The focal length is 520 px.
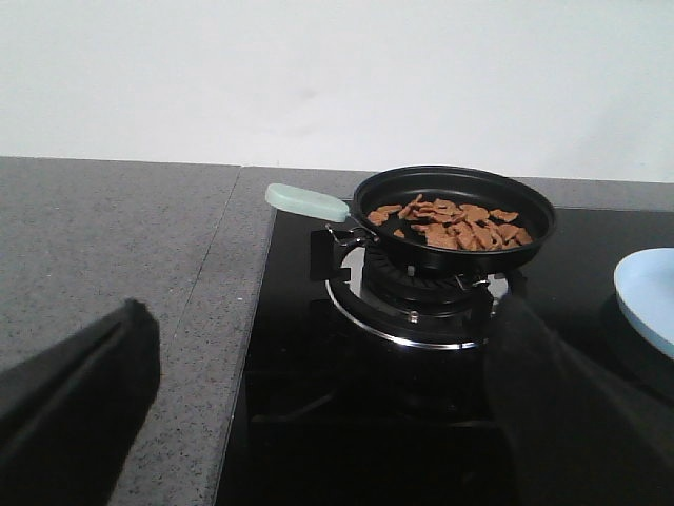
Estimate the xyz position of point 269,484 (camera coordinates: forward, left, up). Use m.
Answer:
(0.299, 0.039, -0.146)

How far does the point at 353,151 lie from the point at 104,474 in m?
0.630

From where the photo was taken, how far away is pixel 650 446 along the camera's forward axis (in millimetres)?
66

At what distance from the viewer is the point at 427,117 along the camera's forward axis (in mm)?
670

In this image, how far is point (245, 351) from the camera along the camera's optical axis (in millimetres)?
395

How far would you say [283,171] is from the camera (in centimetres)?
69.2

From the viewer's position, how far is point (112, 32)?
2.019 feet

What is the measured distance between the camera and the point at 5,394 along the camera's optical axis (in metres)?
0.068

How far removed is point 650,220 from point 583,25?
0.795 ft

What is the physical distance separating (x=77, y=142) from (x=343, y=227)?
0.430 meters

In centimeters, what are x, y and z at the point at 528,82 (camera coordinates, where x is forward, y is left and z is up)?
(64.9, -23.8, 18.3)

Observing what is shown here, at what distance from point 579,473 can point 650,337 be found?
1.290 feet

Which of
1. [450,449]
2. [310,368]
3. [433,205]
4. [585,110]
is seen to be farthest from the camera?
[585,110]

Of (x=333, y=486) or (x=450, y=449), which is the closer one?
(x=333, y=486)

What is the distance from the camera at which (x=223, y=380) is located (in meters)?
0.369

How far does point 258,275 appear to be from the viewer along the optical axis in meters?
0.482

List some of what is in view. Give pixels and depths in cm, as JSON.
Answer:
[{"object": "meat", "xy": [453, 224], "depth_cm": 42.9}, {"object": "black frying pan", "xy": [533, 211], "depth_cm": 44.7}, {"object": "pale handle", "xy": [305, 202], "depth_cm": 36.6}]

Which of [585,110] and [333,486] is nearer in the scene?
[333,486]
